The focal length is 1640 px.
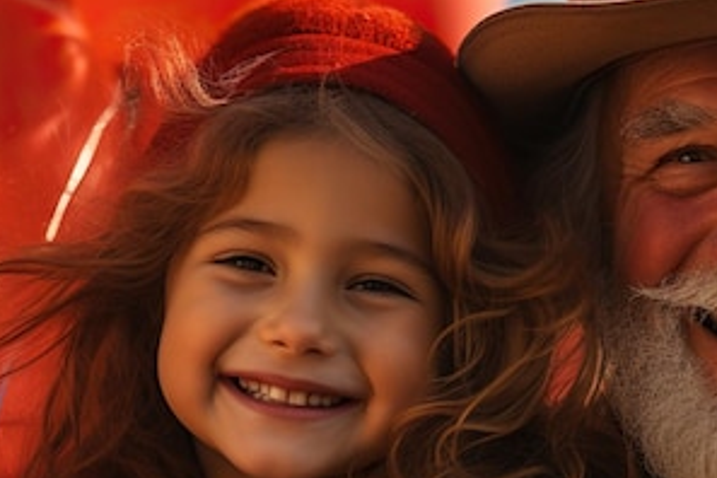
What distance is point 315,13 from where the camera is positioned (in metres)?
2.92

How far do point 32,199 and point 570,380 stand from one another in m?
1.28

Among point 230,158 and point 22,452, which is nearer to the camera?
point 230,158

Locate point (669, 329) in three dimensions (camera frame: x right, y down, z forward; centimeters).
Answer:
(55, 16, 284)

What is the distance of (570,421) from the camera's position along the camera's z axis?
283 centimetres

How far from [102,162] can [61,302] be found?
0.45 m

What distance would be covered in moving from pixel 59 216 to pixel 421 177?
1.04 m

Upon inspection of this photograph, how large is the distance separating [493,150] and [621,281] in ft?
1.08

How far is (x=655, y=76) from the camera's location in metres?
2.87

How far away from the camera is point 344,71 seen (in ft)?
9.22

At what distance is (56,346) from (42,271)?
160 millimetres

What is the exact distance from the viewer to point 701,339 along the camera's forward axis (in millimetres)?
2836

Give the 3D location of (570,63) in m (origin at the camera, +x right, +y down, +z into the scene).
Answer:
(0.38, -0.31, 2.90)

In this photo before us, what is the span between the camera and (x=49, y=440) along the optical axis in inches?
124

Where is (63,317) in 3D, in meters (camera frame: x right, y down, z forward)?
(-0.56, 0.15, 3.16)

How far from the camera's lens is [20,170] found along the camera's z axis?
366cm

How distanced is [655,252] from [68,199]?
1.26 m

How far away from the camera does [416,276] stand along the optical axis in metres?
2.74

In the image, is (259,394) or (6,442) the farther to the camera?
(6,442)

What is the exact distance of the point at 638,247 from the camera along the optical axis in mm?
2872

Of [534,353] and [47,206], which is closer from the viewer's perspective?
[534,353]
